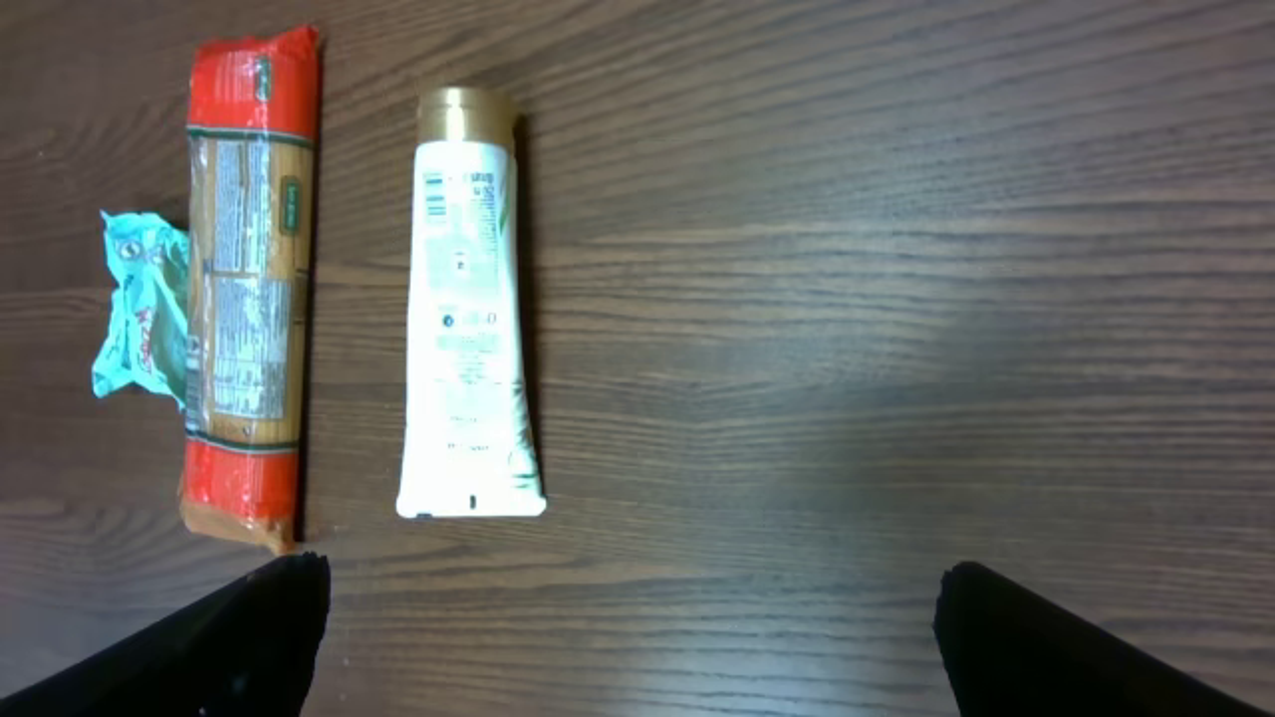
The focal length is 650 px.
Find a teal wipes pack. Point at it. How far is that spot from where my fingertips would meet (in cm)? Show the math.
Where the fingertips would meet: pixel (630, 592), depth ≈ 9.5 cm
Teal wipes pack: pixel (148, 247), depth ≈ 41.6 cm
Forward = object depth − fingertip depth = 41.6 − 9.5 = 32.1 cm
Right of the fingertips ≈ -31.4 cm
Down from the fingertips ≈ -10.5 cm
Straight-line distance = √(forward² + right² + down²) = √(32.1² + (-31.4)² + (-10.5)²) = 46.1 cm
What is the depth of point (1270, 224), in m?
0.233
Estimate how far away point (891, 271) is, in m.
0.279
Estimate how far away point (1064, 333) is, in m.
0.256
